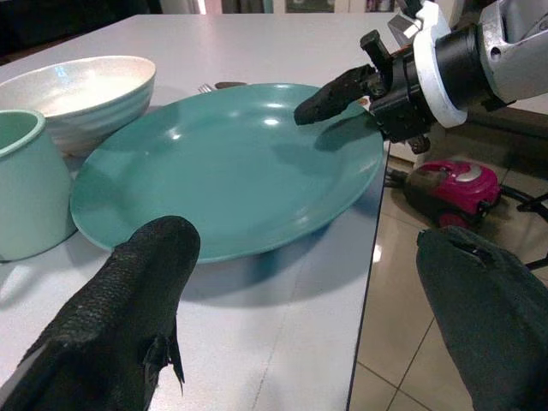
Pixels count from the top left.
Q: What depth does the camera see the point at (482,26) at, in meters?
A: 0.192 m
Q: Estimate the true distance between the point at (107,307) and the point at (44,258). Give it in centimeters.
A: 23.0 cm
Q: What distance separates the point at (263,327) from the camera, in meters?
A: 0.189 m
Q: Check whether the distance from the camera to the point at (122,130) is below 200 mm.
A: no
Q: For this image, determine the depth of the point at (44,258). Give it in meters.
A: 0.246 m
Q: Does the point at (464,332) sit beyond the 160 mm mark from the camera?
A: no
